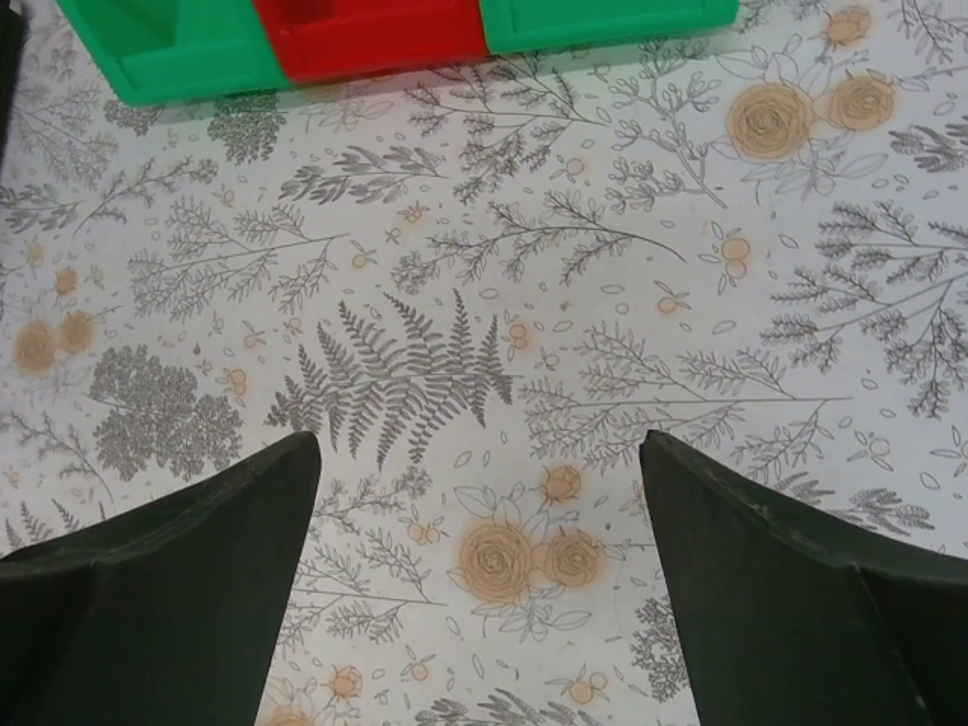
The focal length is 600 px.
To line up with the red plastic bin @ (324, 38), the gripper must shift left.
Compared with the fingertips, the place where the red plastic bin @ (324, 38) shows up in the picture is higher.
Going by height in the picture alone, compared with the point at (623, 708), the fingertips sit higher.
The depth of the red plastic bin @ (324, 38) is 0.321 m.
